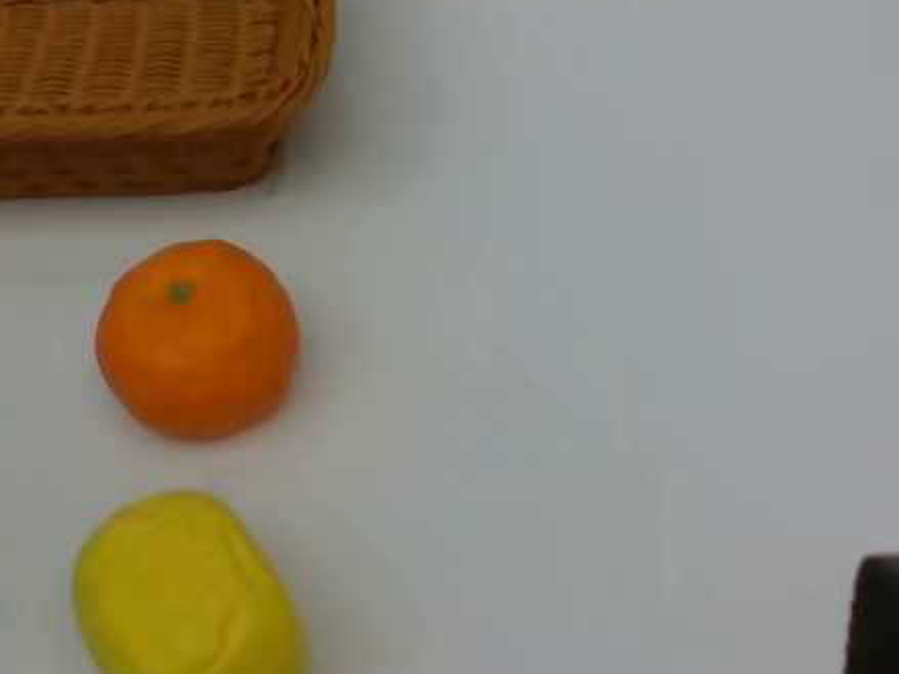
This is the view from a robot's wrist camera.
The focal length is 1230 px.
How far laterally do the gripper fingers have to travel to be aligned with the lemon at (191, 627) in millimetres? Left 45 millimetres
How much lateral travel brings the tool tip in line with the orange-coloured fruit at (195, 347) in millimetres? Left 52 millimetres
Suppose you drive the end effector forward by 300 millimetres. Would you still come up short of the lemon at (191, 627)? No
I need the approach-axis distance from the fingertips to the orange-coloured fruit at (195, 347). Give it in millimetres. 281 millimetres
